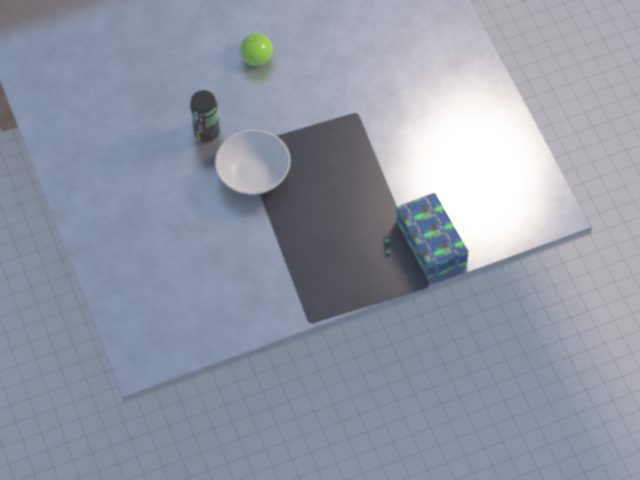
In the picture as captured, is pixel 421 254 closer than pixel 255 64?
Yes

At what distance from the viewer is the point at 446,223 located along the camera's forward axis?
4.70 meters

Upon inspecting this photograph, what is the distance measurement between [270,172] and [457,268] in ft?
1.66

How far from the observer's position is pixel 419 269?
4.72m

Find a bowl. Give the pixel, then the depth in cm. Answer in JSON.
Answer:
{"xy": [252, 161], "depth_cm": 486.5}

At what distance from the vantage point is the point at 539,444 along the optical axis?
5.19m

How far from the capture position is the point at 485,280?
5.43 metres

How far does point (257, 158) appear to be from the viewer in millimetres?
4868

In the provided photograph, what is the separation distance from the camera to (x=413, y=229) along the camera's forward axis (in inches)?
184.78

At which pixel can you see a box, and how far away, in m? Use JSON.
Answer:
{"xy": [432, 235], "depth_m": 4.685}

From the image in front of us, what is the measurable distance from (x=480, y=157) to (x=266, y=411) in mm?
907

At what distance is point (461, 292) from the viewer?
213.09 inches

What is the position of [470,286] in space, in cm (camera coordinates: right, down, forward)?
(39.9, 12.3, 542.1)

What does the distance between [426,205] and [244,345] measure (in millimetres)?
533

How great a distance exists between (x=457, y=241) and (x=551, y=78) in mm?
1209

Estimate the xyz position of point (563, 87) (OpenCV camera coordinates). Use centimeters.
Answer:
(68.2, -42.7, 572.8)

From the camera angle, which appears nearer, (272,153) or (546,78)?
(272,153)

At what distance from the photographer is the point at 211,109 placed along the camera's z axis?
4.79 m

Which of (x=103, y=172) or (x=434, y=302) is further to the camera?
(x=434, y=302)
